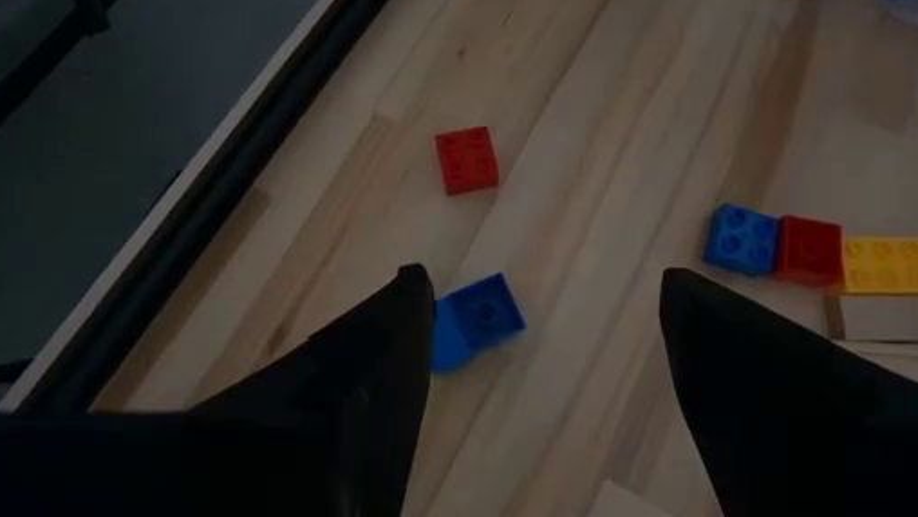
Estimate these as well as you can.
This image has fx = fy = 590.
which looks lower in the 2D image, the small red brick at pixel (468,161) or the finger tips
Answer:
The finger tips are lower in the 2D image.
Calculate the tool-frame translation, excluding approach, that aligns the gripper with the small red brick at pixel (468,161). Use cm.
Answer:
It's 3.0cm left and 4.0cm down.
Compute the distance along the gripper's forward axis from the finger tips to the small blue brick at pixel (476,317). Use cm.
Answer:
16.0cm ahead.
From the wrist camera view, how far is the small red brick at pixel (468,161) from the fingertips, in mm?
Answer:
approx 231mm
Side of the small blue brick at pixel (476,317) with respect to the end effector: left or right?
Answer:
I'd say left.
